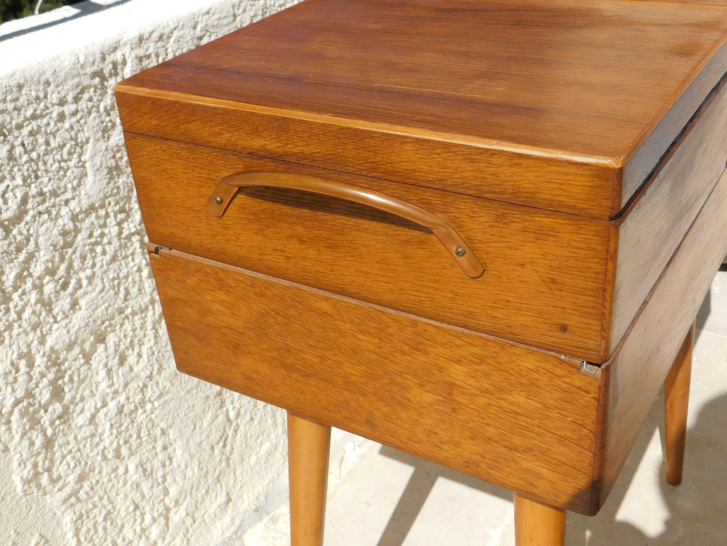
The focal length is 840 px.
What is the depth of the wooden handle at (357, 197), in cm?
38.0
